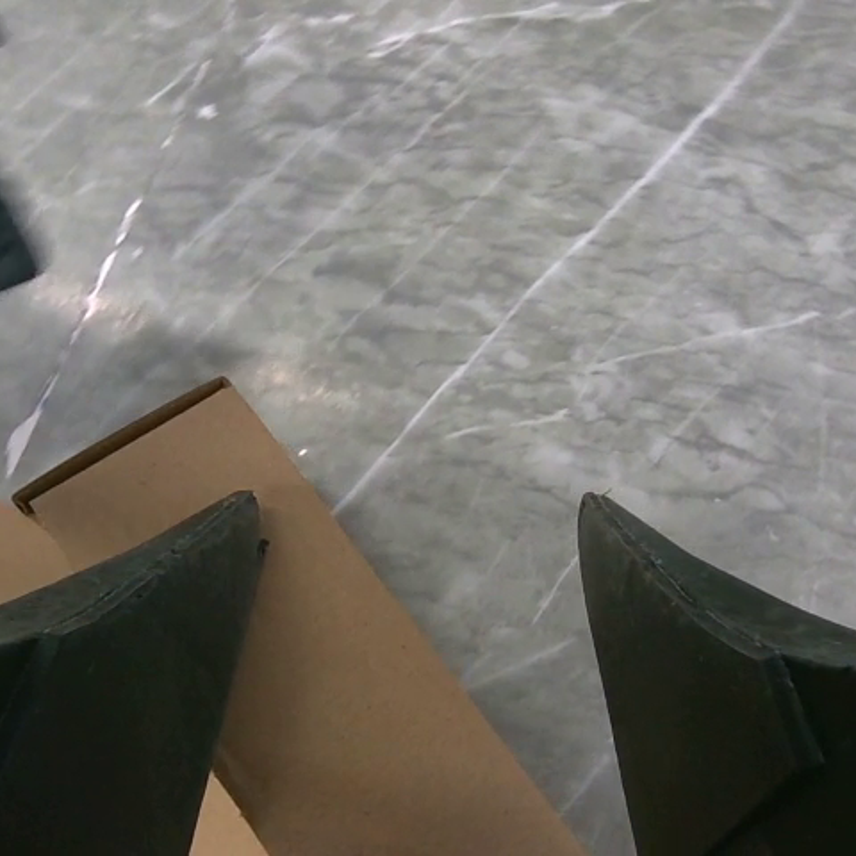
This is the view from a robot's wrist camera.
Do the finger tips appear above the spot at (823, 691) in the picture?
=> yes
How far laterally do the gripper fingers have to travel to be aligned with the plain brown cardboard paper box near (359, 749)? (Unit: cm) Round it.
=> 1 cm left
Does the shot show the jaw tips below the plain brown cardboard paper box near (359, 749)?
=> no
